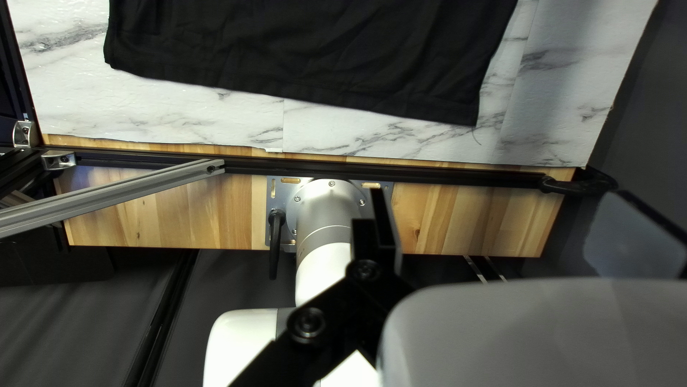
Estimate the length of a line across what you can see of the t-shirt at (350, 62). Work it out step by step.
Physical span ≈ 47.1 cm
Endpoints: (107, 62), (488, 62)
Apparent span = 488 - 107 = 381 px
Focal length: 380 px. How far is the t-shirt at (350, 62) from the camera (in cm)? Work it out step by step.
Distance = focal length · physical span / apparent span = 380 · 47.1 / 381 = 47.0 cm
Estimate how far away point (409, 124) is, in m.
0.521
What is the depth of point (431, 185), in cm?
57.4
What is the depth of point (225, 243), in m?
0.591
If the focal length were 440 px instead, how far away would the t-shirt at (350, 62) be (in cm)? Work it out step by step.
Distance = focal length · physical span / apparent span = 440 · 47.1 / 381 = 54.4 cm
